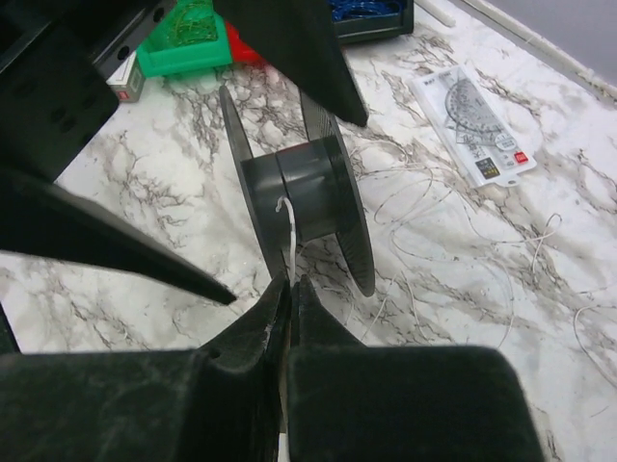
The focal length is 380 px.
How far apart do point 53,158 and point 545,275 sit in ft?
1.37

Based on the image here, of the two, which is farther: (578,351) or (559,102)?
(559,102)

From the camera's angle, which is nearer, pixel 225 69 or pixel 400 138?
pixel 400 138

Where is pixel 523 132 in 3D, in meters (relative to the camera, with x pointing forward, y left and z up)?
(0.449, -0.255, 0.122)

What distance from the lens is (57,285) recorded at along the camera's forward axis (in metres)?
0.42

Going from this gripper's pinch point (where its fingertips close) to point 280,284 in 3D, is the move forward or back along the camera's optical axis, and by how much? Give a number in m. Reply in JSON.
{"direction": "back", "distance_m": 0.019}

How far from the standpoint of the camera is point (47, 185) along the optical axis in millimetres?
95

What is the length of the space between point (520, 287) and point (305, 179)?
0.25 m

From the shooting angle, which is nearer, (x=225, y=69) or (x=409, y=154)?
(x=409, y=154)

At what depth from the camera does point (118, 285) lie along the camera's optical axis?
0.41 m

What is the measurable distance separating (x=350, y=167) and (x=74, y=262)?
16.1 centimetres

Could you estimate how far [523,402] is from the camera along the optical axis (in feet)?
0.10

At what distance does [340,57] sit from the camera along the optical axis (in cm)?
13.3

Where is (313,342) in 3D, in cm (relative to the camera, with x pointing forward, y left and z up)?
(8.1, 0.0, -2.3)

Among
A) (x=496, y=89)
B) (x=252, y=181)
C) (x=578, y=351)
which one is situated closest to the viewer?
(x=252, y=181)

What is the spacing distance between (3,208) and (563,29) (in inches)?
24.67

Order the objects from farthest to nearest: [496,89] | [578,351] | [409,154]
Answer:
[496,89] → [409,154] → [578,351]

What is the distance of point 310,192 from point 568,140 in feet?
1.15

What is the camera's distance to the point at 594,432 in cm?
32.2

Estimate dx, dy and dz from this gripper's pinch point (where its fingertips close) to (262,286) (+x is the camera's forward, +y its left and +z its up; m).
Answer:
(0.251, 0.046, -0.036)

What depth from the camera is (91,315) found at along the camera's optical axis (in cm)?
40.3

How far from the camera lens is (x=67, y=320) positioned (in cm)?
40.3

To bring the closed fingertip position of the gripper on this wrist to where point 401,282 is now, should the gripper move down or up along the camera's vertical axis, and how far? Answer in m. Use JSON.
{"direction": "down", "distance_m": 0.031}

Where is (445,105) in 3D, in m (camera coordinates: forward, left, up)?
(0.472, -0.169, 0.161)

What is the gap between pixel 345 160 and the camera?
0.744 ft

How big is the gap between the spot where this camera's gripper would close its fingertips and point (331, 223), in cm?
15.6
